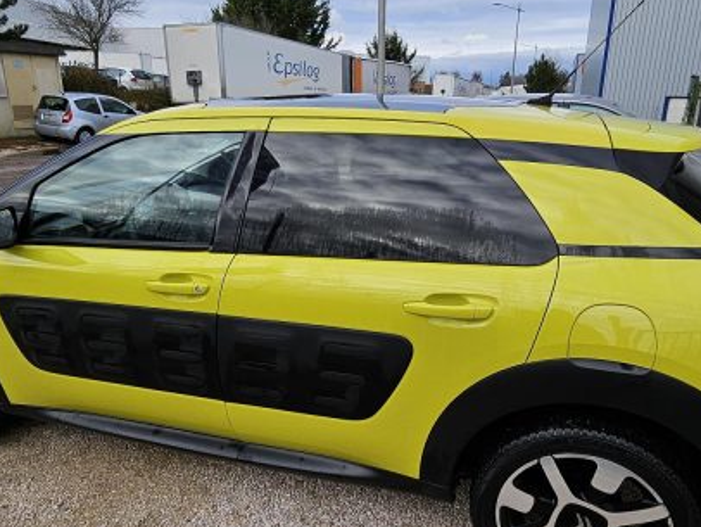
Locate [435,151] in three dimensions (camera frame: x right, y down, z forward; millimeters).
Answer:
(301, -392, 1989)

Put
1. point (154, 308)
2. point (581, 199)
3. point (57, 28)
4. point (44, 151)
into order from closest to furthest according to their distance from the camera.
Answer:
point (581, 199)
point (154, 308)
point (44, 151)
point (57, 28)

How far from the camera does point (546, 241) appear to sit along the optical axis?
180 centimetres

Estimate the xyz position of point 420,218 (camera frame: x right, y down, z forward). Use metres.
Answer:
(0.24, -0.15, 1.95)

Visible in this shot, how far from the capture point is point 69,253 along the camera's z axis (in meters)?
2.36

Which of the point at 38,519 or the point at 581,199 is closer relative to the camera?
the point at 581,199

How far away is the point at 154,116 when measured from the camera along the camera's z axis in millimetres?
2536

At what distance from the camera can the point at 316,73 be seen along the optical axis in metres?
26.4

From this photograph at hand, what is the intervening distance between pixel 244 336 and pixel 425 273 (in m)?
0.70

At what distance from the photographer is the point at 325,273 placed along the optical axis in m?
1.98

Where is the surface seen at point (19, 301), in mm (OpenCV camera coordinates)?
(-1374, 157, 2456)

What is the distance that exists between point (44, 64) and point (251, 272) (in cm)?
2201

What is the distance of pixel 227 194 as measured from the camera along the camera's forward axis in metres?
2.22

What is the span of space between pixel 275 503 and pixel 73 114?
54.4 ft

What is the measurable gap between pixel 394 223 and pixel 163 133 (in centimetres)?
111

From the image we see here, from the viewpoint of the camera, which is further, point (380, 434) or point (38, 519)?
point (38, 519)

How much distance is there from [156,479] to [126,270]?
3.49ft

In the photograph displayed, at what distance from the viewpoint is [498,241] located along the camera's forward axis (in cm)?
185

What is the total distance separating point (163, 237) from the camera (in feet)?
7.50

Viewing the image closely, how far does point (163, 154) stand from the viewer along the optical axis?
2425mm

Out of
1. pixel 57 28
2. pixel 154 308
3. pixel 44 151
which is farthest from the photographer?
pixel 57 28

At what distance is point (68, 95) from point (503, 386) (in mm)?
18325

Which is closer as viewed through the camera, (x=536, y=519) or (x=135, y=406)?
(x=536, y=519)
